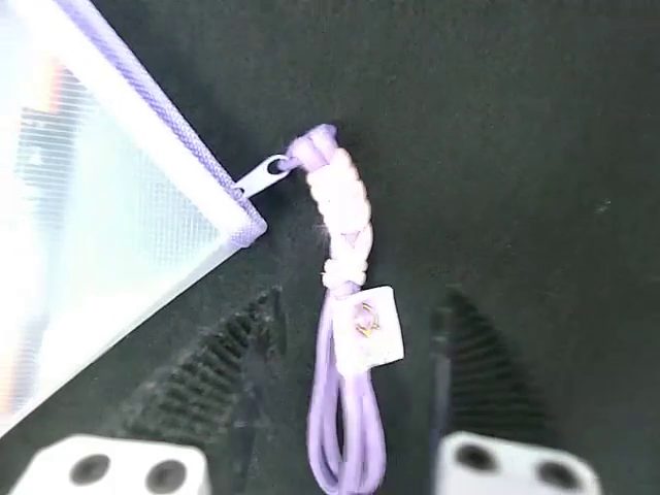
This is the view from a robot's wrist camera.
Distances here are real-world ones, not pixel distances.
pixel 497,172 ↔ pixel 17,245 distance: 7.3 in
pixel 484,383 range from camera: 3.7 in
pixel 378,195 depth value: 7.1 in
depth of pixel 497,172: 7.2 in
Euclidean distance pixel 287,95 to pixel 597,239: 5.4 in
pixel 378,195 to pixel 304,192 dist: 1.1 in
